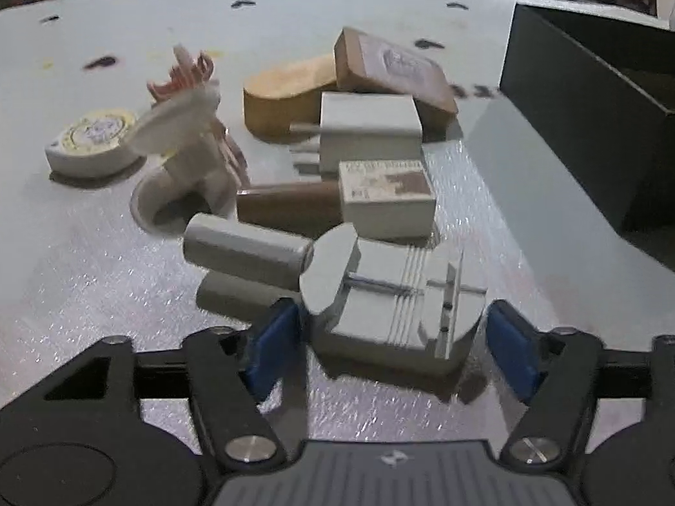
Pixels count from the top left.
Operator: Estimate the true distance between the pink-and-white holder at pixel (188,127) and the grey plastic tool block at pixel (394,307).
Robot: Approximately 12.1 cm.
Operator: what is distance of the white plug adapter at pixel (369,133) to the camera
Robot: 22.9 cm.
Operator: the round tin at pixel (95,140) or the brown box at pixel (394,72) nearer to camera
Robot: The round tin, by the look of it.
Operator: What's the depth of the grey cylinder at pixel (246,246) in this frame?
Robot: Looks like 16.2 cm.
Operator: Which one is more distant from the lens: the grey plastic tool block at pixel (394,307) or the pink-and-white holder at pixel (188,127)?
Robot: The more distant is the pink-and-white holder.
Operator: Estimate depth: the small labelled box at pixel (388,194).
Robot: I'd say 19.8 cm.
